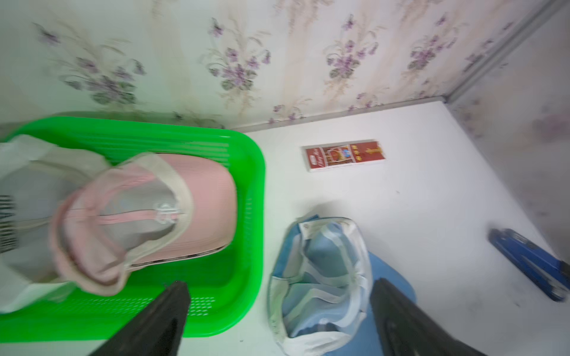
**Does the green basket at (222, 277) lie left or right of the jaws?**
left

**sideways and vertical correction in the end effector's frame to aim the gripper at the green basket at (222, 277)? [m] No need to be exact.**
left 0.10 m, down 0.20 m

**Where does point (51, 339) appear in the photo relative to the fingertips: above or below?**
below

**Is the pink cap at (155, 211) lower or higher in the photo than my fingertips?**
higher

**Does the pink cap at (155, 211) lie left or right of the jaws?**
left

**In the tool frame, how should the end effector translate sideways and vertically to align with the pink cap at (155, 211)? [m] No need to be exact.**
left 0.21 m, down 0.11 m

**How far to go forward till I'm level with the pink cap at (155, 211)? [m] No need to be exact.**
0.21 m

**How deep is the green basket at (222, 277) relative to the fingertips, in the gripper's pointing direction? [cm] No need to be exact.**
16 cm

